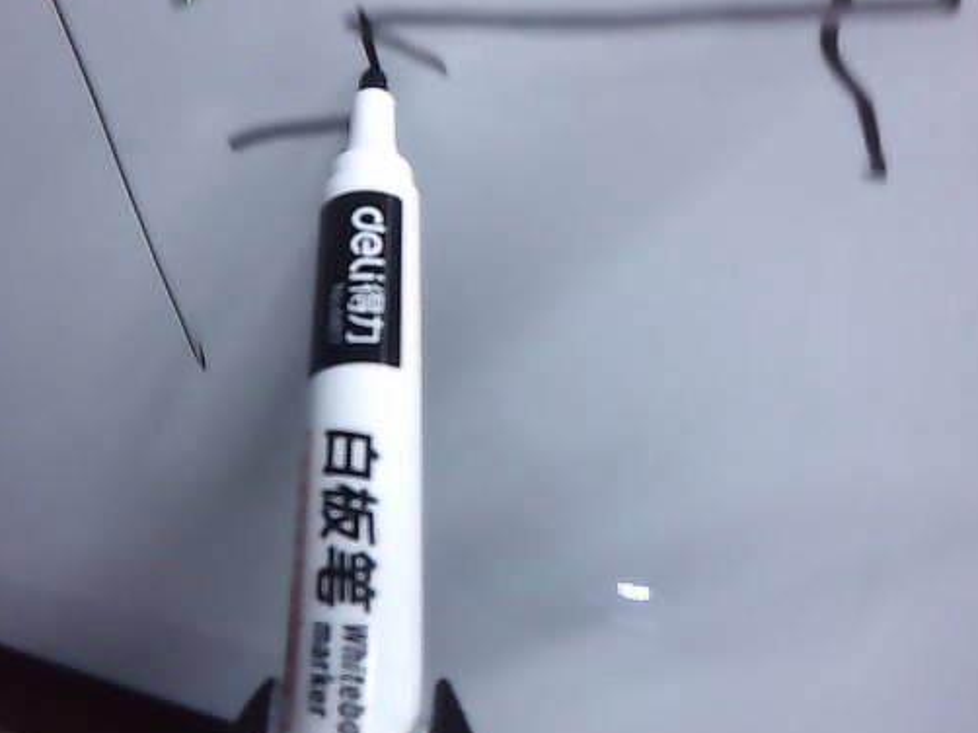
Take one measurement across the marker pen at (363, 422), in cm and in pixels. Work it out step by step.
Real size ≈ 1.3 cm
Edges: (308, 418), (419, 427)
Size in the image = √((419 − 308)² + (427 − 418)²) = 111 px
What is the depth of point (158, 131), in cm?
17.4
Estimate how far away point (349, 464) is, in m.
0.101
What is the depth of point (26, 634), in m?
0.438
